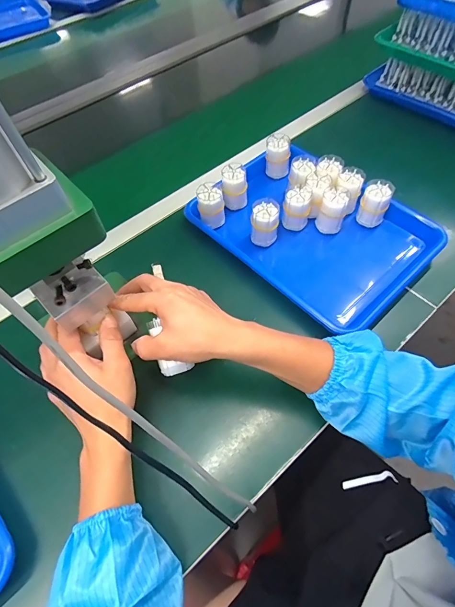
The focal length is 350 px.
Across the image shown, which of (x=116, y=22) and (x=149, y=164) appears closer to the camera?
(x=116, y=22)

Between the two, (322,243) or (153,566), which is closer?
(153,566)

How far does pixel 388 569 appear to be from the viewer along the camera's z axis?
1.389 feet

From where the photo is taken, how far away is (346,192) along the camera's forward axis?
50.6 cm

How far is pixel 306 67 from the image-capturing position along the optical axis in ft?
4.639

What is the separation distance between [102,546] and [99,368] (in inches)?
5.87

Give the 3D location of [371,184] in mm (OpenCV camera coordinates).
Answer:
(211, -173, 510)

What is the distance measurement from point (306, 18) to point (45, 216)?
2.552m

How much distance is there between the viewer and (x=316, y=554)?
456mm

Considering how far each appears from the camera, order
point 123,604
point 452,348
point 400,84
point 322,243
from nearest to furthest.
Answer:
point 123,604 → point 322,243 → point 400,84 → point 452,348

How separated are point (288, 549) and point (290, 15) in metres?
2.631

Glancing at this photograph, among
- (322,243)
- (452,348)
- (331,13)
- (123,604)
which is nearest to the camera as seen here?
(123,604)

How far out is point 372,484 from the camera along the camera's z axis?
476 millimetres

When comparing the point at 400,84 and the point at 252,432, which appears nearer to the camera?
the point at 252,432

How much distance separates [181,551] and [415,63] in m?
0.882

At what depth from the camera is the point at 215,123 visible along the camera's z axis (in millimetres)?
1819

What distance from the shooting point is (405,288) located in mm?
492

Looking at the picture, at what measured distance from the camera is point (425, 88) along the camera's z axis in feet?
2.316

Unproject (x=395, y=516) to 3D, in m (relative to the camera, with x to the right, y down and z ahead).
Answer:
(0.219, 0.277, 0.454)

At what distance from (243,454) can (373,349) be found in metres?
0.180

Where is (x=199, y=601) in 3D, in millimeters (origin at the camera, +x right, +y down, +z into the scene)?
(-38, 403, 473)

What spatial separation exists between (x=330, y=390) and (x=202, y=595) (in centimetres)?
36.7

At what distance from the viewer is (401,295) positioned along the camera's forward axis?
0.493 m
